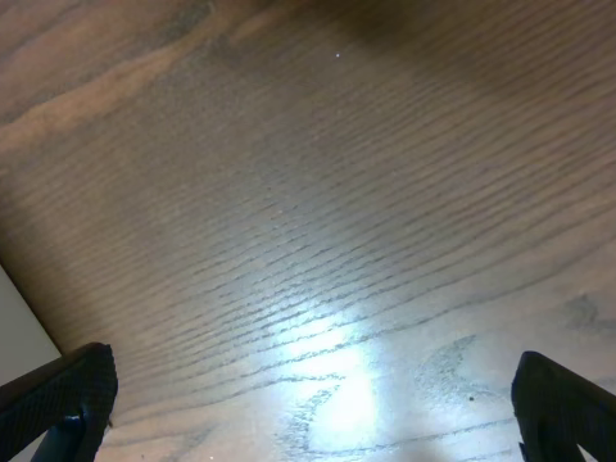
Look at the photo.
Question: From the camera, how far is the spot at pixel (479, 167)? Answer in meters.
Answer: I'd say 0.193 m.

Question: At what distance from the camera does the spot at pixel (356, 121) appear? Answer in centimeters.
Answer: 19.4 cm.

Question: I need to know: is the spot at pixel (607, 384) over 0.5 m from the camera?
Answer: No.

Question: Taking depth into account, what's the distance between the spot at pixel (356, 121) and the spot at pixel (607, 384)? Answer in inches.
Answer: Close to 7.3 in.

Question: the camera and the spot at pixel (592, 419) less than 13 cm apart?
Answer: Yes.

